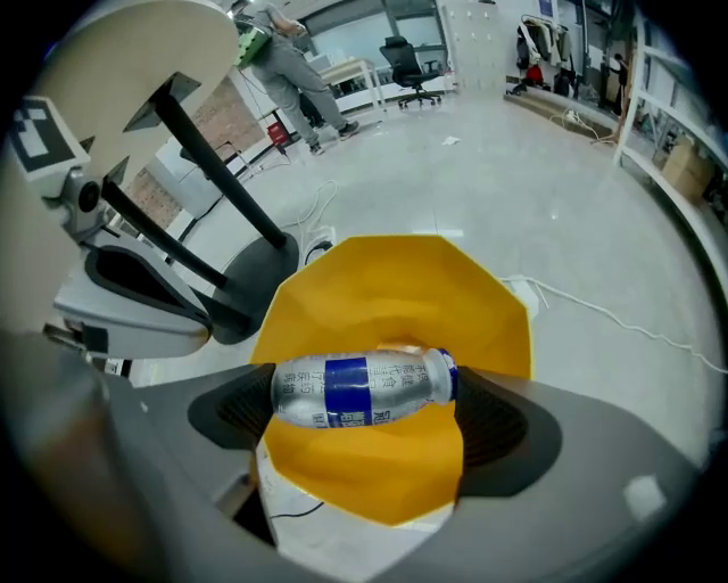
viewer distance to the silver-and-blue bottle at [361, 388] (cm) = 8
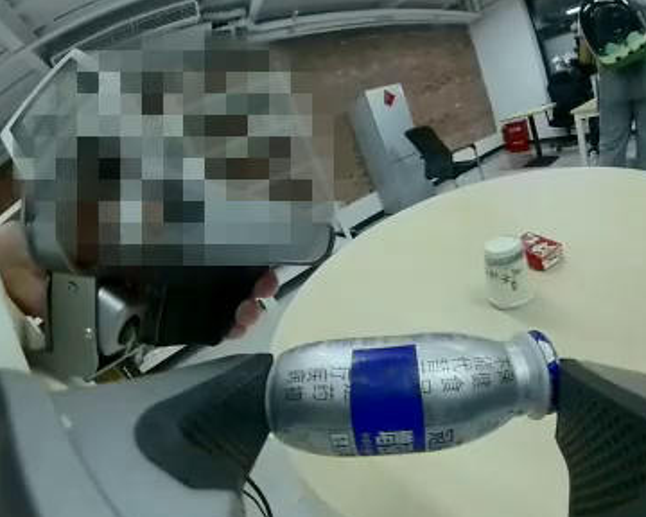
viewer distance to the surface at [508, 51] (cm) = 306
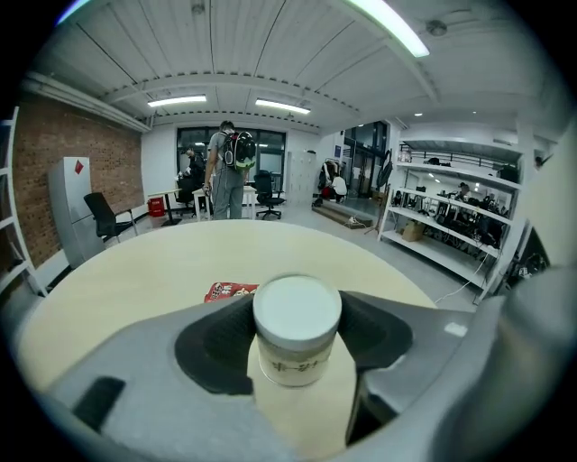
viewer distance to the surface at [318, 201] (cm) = 485
